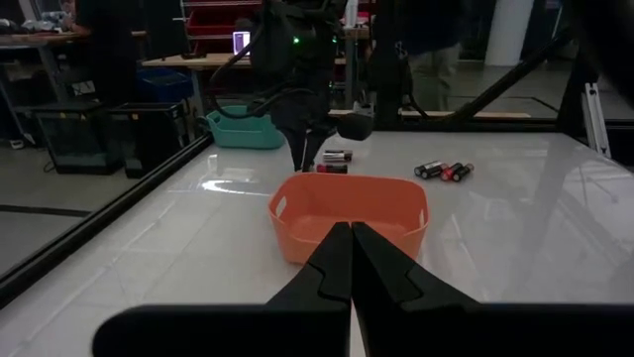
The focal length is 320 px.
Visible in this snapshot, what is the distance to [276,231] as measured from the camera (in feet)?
1.00

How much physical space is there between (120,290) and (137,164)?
2421 mm

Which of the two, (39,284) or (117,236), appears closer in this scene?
(39,284)

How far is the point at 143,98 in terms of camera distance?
3.13 m

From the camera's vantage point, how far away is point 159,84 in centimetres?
304.4

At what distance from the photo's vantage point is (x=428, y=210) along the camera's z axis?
0.982 ft

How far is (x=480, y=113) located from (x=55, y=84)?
3.64 metres

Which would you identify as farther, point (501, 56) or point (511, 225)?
point (501, 56)

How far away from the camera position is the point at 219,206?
429 mm

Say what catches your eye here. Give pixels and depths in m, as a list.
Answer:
- orange tray (349, 210): 0.376 m

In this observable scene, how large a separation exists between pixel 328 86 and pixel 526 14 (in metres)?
5.26

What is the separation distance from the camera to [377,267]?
0.239ft

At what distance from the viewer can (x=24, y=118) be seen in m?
2.94

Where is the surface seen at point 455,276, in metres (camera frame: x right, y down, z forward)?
(0.129, 0.090, 0.302)

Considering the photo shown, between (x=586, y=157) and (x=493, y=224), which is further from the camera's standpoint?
(x=586, y=157)

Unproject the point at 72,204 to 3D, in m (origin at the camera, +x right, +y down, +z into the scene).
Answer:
(-1.617, 0.153, 2.082)

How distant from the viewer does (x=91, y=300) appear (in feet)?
0.94

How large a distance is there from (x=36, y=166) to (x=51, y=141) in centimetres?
39.9
